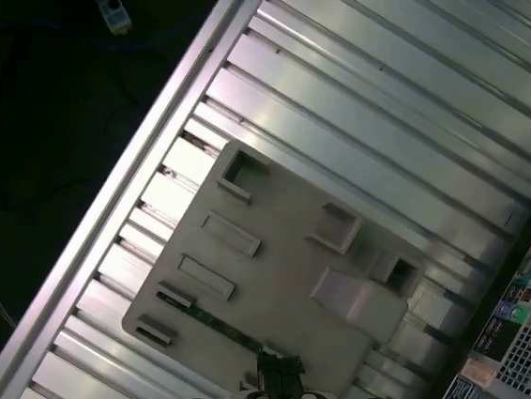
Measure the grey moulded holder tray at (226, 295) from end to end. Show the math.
Physical size: about 21.7 cm
Edges: (174, 231), (371, 348)
Size in pixels = sqrt((371 - 174)^2 + (348 - 231)^2) = 229 px
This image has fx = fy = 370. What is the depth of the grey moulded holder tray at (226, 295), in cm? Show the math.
Distance from the camera = focal length * physical size / size in pixels = 370 * 21.7 / 229 = 35.1 cm
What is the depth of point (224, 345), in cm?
34.5
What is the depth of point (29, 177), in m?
1.163
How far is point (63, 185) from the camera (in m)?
1.164
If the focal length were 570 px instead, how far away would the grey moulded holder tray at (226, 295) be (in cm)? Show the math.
Distance from the camera = focal length * physical size / size in pixels = 570 * 21.7 / 229 = 54.0 cm
